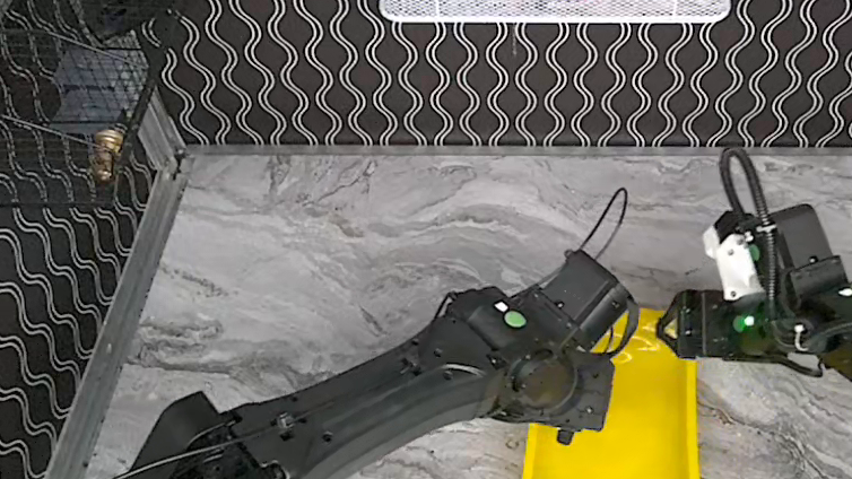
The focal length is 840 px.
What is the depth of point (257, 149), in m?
1.27
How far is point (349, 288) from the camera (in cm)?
108.0
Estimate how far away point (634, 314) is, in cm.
68.6
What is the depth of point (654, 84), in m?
1.19
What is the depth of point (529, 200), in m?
1.18
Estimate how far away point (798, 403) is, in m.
0.98
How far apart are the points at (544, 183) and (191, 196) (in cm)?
50.0
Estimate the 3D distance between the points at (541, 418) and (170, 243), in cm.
63.7
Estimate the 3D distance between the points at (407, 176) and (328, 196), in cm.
11.4
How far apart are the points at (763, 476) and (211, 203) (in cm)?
80.4
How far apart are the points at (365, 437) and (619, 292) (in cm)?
25.2
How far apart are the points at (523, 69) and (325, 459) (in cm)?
78.0
